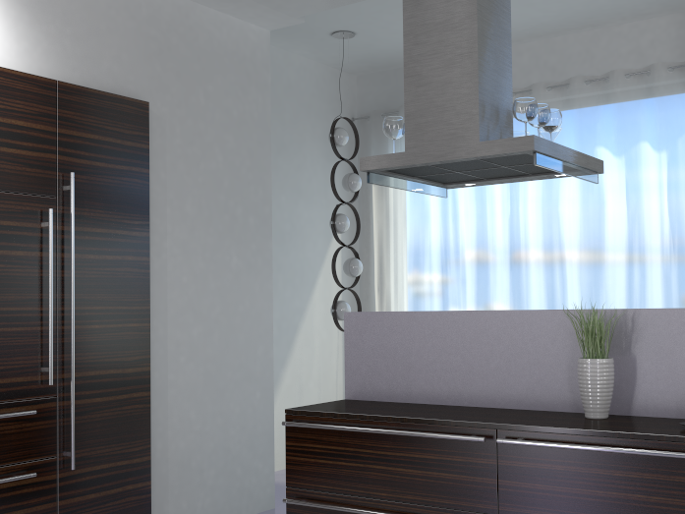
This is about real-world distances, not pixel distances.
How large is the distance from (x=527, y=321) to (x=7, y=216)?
8.23ft

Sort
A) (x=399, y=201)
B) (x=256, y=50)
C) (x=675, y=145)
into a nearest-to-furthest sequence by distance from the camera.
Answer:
(x=256, y=50) < (x=675, y=145) < (x=399, y=201)

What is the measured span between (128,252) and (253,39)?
1.81 metres

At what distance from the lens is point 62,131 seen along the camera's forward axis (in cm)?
454

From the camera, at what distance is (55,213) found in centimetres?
448

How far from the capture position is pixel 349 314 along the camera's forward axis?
4.46 meters

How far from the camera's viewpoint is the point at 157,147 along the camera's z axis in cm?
512

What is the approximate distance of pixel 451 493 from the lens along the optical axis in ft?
11.6

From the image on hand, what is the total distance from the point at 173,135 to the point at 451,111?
182cm

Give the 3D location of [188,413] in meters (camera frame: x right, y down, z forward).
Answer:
(-0.91, 0.93, 5.21)

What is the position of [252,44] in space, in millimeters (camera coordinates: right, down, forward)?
(-592, -1397, 5813)

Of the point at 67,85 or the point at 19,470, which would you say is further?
the point at 67,85

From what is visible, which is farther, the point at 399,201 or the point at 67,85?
the point at 399,201

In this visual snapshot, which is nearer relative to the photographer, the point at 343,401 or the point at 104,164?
the point at 343,401

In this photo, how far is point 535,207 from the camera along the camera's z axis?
23.0 ft

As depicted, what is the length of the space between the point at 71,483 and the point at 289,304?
3095 millimetres

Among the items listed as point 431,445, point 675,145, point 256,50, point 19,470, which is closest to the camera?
point 431,445

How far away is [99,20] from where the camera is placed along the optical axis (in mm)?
4835

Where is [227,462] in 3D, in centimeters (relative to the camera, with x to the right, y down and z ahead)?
(-71, 128, 545)

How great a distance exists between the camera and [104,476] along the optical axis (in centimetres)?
464

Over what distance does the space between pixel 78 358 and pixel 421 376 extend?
1.77 metres

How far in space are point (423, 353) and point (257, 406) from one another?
185 cm

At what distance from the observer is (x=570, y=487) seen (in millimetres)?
3227
